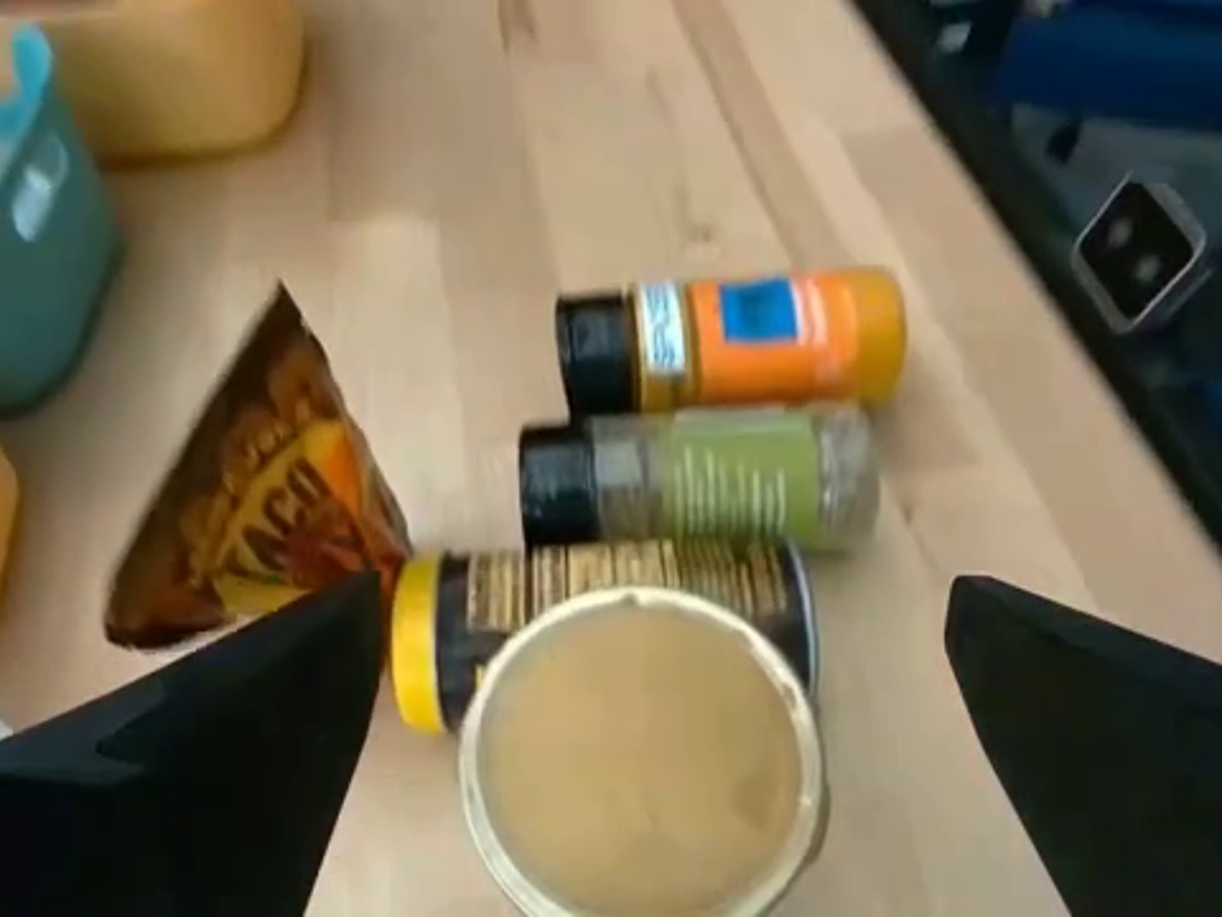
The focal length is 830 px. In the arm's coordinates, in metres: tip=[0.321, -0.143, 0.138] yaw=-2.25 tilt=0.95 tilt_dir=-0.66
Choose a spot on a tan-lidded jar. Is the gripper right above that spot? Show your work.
Tan-lidded jar: pixel (645, 793)
Going straight down, the gripper lands at: (638, 699)
Offset right in the image ~ 0.001 m
Offset up in the image ~ -0.015 m
Image right, in the arm's axes = (cos(yaw), sin(yaw)) = (cos(-2.25), sin(-2.25)) = (-0.628, -0.778)
Image up, in the arm's axes = (-sin(yaw), cos(yaw)) = (0.778, -0.628)
Move = offset right * image right + offset up * image up = 0.001 * (-0.628, -0.778) + (-0.015) * (0.778, -0.628) = (-0.012, 0.009) m
Goal = tip + move = (0.321, -0.143) + (-0.012, 0.009) = (0.309, -0.134) m
Distance to move = sqrt((-0.012)**2 + 0.009**2) = 0.015 m
Lined up (within 0.02 m)? 0.015 < 0.02, so yes
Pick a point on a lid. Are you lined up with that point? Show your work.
Lid: pixel (594, 314)
Going straight down, the gripper lands at: (638, 699)
Offset right in the image ~ -0.005 m
Offset up in the image ~ 0.149 m
Image right, in the arm's axes = (cos(yaw), sin(yaw)) = (cos(-2.25), sin(-2.25)) = (-0.628, -0.778)
Image up, in the arm's axes = (-sin(yaw), cos(yaw)) = (0.778, -0.628)
Move = offset right * image right + offset up * image up = -0.005 * (-0.628, -0.778) + 0.149 * (0.778, -0.628) = (0.119, -0.090) m
Goal = tip + move = (0.321, -0.143) + (0.119, -0.090) = (0.440, -0.233) m
Distance to move = sqrt(0.119**2 + (-0.090)**2) = 0.149 m
Lined up (within 0.02 m)? 0.149 >= 0.02, so no
